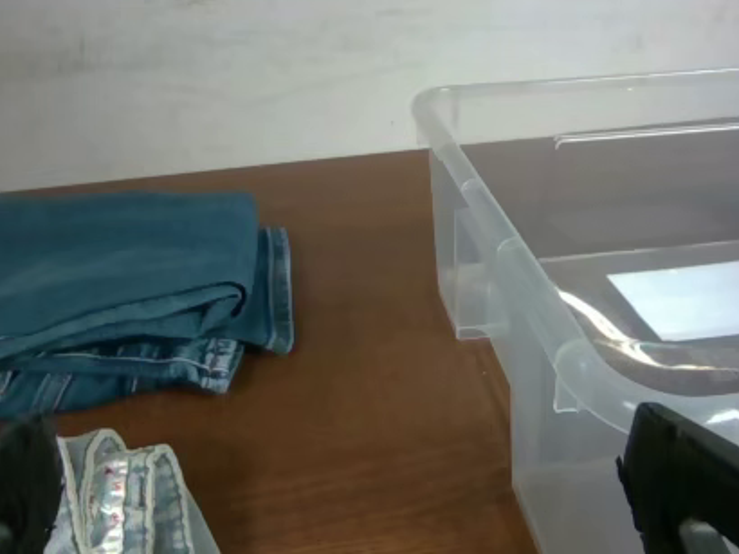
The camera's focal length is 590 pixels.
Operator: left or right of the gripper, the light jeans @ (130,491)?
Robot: left
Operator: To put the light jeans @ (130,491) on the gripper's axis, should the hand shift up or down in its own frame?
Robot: down
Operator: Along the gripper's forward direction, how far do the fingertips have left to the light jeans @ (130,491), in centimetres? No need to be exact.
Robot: ~9 cm
